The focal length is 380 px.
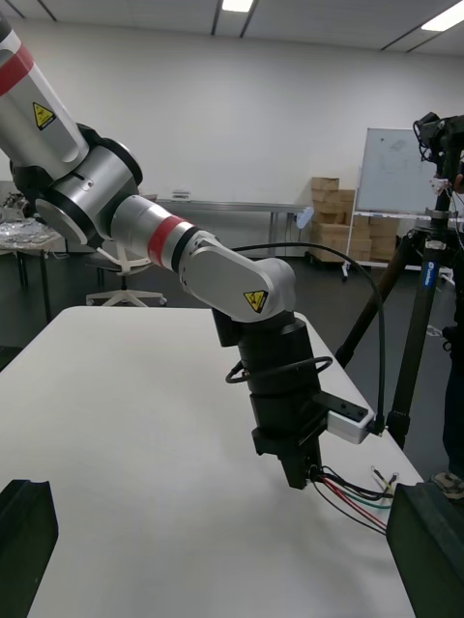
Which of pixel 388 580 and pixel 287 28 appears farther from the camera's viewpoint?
pixel 287 28

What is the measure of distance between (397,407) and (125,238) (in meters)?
0.80

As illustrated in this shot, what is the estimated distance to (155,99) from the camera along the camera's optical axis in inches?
189.19

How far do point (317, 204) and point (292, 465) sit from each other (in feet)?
16.56

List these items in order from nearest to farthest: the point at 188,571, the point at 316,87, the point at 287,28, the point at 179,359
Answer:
the point at 188,571 → the point at 179,359 → the point at 287,28 → the point at 316,87

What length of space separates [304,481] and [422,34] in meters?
5.70

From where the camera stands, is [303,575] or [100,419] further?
[100,419]

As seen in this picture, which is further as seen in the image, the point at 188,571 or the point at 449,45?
the point at 449,45

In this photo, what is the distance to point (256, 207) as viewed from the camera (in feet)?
16.50

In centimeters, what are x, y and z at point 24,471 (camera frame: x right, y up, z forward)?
(-27.4, -22.0, 51.1)

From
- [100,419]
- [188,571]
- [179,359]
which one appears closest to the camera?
[188,571]

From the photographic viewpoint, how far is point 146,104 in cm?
481.8

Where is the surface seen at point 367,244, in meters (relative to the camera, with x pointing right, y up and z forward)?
(1.875, 0.869, 5.037)

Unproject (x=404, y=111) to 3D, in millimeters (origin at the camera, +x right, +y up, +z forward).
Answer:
(2369, 2650, 5010)

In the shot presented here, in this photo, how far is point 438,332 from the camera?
3414 millimetres

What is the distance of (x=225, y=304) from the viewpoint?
423 millimetres

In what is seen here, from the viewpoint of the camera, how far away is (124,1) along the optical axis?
13.344 ft

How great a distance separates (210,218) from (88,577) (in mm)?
5097

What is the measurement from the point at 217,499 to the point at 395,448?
308 millimetres

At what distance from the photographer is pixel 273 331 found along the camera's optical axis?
430 millimetres

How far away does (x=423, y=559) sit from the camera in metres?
0.08

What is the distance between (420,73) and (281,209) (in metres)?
2.48

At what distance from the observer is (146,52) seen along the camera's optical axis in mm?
4658
